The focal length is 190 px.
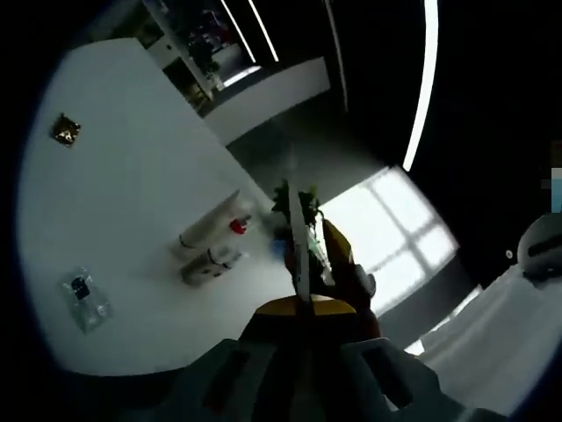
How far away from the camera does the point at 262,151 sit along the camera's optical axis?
10.332 feet

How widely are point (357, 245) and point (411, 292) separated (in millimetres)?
1002

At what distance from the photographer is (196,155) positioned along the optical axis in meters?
0.61

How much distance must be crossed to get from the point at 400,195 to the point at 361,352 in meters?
2.84

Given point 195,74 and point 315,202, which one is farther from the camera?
point 195,74

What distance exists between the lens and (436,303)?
5.846ft

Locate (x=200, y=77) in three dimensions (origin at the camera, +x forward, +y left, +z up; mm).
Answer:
(1826, 1420, 1992)

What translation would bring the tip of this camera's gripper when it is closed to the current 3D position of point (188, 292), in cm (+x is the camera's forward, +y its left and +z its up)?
(13.9, 19.2, -8.2)

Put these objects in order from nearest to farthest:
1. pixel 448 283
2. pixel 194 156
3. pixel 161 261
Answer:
pixel 161 261, pixel 194 156, pixel 448 283

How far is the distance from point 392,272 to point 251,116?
10.056 ft

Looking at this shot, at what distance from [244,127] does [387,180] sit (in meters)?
2.42

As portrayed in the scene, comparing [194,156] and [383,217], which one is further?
[383,217]

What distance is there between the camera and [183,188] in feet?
1.41

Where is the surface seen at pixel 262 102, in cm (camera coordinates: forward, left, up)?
(243.8, 55.9, 175.4)

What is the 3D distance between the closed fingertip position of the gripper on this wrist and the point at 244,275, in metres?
0.43

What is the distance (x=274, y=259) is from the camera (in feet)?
2.86

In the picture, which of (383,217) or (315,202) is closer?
(315,202)

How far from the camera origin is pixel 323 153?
114.68 inches

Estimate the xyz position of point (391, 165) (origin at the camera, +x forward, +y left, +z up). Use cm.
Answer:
(263.0, -146.5, 80.7)

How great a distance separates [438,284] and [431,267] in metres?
0.27

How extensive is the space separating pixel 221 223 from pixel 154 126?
426 mm

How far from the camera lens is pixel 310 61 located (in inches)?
81.88

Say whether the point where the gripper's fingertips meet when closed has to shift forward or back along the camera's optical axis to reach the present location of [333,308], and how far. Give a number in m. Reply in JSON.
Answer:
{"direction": "back", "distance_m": 0.037}

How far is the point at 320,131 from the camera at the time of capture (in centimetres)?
308.7

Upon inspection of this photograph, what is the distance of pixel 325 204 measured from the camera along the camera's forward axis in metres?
2.64

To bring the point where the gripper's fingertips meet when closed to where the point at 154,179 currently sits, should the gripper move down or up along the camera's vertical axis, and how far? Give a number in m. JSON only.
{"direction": "up", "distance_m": 0.132}

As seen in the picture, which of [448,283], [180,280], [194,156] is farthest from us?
[448,283]
